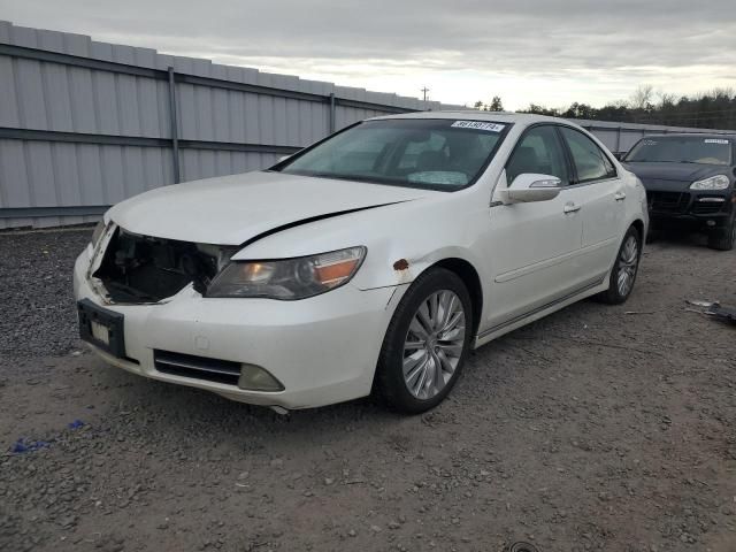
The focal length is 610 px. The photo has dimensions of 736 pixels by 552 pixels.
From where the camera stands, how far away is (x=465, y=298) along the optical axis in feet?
11.0

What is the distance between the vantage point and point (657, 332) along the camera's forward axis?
4.80m

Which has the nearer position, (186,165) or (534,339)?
(534,339)

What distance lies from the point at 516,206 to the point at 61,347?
10.0 feet

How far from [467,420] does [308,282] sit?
1244mm

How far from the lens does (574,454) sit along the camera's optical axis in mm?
2930

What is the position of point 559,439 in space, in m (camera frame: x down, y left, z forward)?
(0.82, -0.96, 3.07)

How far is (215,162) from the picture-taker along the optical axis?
9.38m

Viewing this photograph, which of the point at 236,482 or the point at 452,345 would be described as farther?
the point at 452,345

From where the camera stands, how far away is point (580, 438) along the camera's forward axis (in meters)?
3.08

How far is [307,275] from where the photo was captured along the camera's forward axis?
2627 mm

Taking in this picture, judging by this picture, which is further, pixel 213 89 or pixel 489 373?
pixel 213 89

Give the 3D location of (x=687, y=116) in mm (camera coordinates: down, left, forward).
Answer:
(-9894, -19824, 37938)

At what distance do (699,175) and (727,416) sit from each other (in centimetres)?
611

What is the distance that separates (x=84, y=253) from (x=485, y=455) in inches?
97.5

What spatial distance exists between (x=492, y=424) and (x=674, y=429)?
3.16ft

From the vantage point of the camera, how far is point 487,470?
2770mm

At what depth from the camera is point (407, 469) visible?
9.02ft

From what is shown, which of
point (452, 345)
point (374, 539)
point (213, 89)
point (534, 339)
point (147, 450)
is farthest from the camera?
point (213, 89)

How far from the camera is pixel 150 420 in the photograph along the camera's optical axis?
307 cm

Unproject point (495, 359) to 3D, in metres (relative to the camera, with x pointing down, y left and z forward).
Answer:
(0.56, -0.86, 4.12)

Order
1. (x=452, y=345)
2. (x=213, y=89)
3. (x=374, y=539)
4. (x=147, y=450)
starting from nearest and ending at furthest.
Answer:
(x=374, y=539) < (x=147, y=450) < (x=452, y=345) < (x=213, y=89)

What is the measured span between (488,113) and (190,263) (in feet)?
8.44
